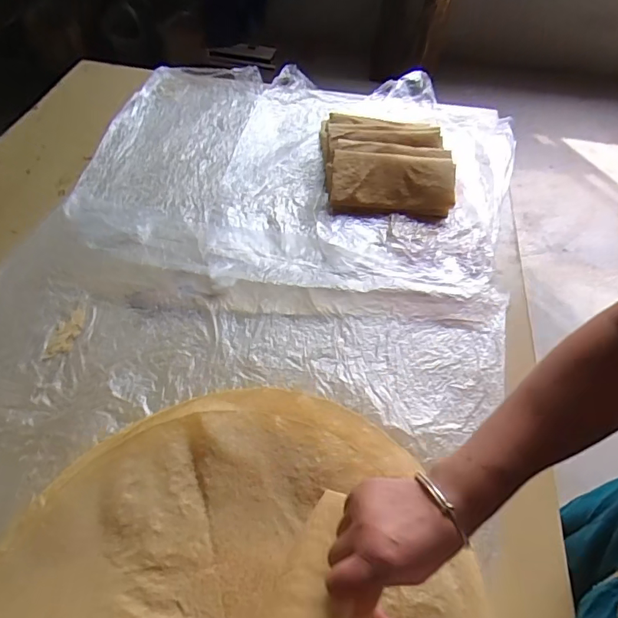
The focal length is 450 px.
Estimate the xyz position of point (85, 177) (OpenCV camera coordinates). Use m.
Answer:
(-0.500, -0.294, 1.008)

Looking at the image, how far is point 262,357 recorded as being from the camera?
0.74 m

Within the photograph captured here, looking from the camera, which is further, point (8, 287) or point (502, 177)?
point (502, 177)

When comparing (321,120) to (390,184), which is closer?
(390,184)

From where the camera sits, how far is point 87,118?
1.15m

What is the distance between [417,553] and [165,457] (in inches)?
13.58

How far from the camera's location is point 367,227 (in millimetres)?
929

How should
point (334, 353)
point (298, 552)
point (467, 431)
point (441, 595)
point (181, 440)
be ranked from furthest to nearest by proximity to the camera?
point (334, 353) → point (467, 431) → point (181, 440) → point (441, 595) → point (298, 552)

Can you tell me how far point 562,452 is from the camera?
382 millimetres

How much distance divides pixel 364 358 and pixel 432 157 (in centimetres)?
52.3

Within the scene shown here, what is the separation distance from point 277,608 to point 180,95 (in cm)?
125.9

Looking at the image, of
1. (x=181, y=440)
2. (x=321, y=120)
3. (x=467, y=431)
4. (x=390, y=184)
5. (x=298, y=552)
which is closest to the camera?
(x=298, y=552)

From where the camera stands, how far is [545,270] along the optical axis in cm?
193.8

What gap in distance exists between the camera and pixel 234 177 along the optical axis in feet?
3.37

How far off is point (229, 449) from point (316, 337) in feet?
0.85

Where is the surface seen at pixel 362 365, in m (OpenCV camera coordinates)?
(0.088, 0.092, 0.733)

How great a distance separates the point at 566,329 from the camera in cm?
169.6

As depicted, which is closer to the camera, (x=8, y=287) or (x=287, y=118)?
(x=8, y=287)

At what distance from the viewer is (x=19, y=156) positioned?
1051 mm

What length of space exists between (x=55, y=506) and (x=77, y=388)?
20.6 cm

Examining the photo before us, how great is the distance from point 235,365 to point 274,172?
52.3 centimetres

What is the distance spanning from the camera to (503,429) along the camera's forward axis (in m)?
0.39

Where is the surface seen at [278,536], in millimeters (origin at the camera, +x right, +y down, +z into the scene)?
(-37, 271, 537)
